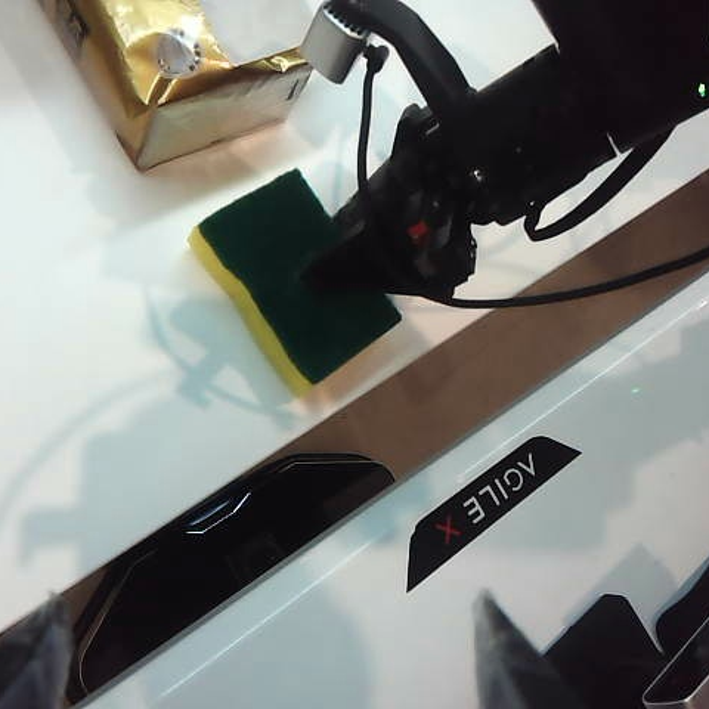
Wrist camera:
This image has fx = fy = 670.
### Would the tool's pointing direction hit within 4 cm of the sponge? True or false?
false

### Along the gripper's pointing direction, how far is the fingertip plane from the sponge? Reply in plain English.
Only counting the approach direction, the sponge is forward of the fingertip plane by 26.8 cm.

